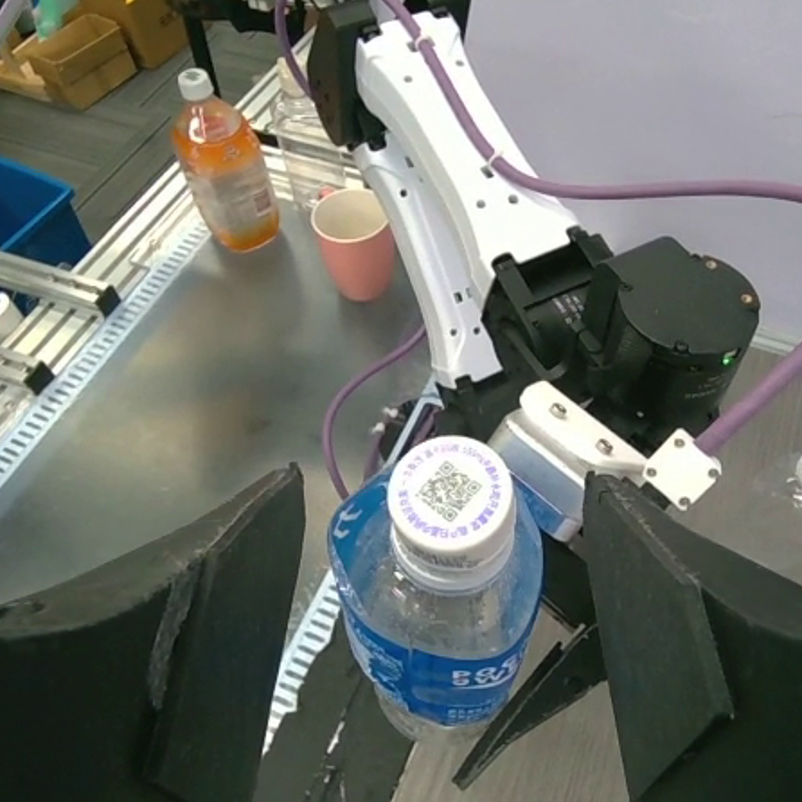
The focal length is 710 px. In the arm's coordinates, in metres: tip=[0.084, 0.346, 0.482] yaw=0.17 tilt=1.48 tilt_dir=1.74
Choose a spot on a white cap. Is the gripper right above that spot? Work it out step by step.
White cap: pixel (448, 491)
Going straight down, the gripper lands at: (440, 505)
Error right in the image ≈ 0.002 m
Error up in the image ≈ 0.004 m
Image right, in the arm's axes = (cos(yaw), sin(yaw)) = (cos(0.17), sin(0.17)) = (0.986, 0.169)
Image up, in the arm's axes = (-sin(yaw), cos(yaw)) = (-0.169, 0.986)
Move = error right × image right + error up × image up = 0.002 × (0.986, 0.169) + 0.004 × (-0.169, 0.986) = (0.001, 0.004) m
Goal = tip + move = (0.084, 0.346) + (0.001, 0.004) = (0.085, 0.350) m
Length of the move = √(0.001² + 0.004²) = 0.004 m
Lined up (within 0.02 m)? 0.004 < 0.02, so yes
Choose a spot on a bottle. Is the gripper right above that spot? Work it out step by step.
Bottle: pixel (434, 547)
Going straight down, the gripper lands at: (440, 505)
Error right in the image ≈ -0.002 m
Error up in the image ≈ -0.009 m
Image right, in the arm's axes = (cos(yaw), sin(yaw)) = (cos(0.17), sin(0.17)) = (0.986, 0.169)
Image up, in the arm's axes = (-sin(yaw), cos(yaw)) = (-0.169, 0.986)
Move = error right × image right + error up × image up = -0.002 × (0.986, 0.169) + (-0.009) × (-0.169, 0.986) = (0.000, -0.009) m
Goal = tip + move = (0.084, 0.346) + (0.000, -0.009) = (0.084, 0.337) m
Length of the move = √(0.000² + (-0.009)²) = 0.009 m
Lined up (within 0.02 m)? 0.009 < 0.02, so yes
